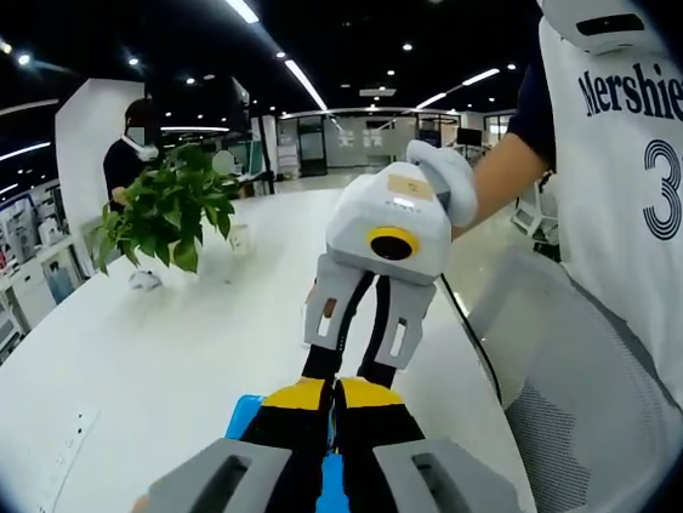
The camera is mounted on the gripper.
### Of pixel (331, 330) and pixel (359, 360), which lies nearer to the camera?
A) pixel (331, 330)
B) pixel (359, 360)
A

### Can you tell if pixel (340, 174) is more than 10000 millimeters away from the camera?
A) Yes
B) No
B

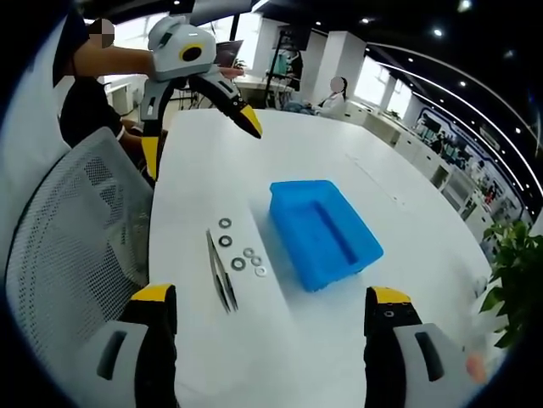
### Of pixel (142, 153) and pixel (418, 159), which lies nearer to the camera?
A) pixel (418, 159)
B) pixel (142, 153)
B

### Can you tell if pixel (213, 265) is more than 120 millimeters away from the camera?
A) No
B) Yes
B

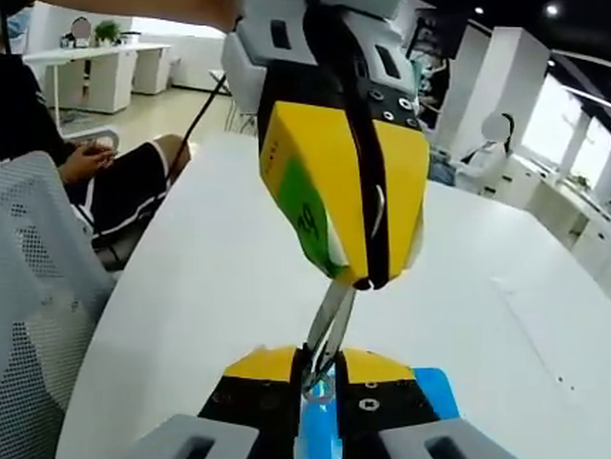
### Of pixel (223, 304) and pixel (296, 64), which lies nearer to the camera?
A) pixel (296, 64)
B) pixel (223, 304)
A

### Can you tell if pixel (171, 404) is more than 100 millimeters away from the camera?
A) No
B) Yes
B

